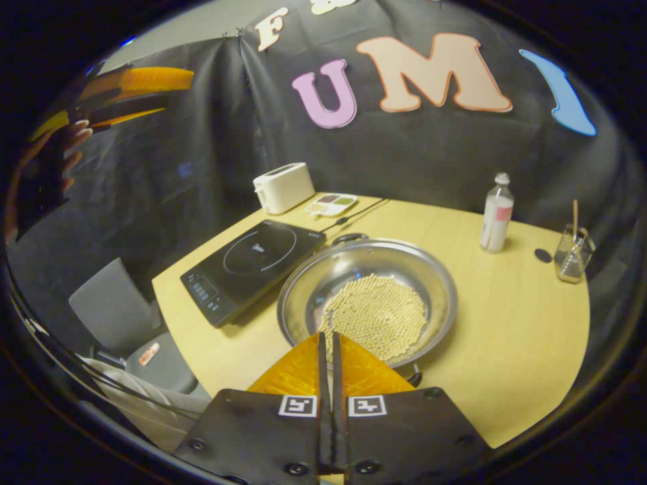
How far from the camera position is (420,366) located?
23.9 cm

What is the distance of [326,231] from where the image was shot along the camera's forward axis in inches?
24.96

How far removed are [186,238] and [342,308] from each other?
41.13 inches

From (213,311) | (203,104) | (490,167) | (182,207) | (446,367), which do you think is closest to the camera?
(446,367)

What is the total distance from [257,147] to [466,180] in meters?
0.942

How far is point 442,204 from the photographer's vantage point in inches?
23.62

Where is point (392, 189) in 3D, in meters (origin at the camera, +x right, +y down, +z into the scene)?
(0.234, -0.206, 0.690)

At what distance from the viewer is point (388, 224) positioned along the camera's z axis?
59.2 cm

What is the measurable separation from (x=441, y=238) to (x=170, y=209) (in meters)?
1.215

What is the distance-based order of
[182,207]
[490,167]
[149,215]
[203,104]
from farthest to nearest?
[182,207]
[149,215]
[203,104]
[490,167]

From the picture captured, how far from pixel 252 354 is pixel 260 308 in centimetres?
11.2

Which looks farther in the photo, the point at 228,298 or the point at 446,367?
the point at 228,298

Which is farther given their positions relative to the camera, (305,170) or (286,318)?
(305,170)

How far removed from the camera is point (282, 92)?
0.670 m

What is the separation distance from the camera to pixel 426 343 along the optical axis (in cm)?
23.2

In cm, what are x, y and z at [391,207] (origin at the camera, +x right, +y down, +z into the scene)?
(22.6, -13.4, 68.0)

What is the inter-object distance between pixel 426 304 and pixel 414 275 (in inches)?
2.33

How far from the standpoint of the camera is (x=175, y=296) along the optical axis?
18.81 inches

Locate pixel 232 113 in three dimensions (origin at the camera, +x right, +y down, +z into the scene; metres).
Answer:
(-0.453, -0.730, 0.826)

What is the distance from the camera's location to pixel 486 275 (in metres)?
0.343

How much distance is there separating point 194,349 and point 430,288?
1.484 ft

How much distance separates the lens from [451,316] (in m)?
0.231

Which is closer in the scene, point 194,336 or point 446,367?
point 446,367
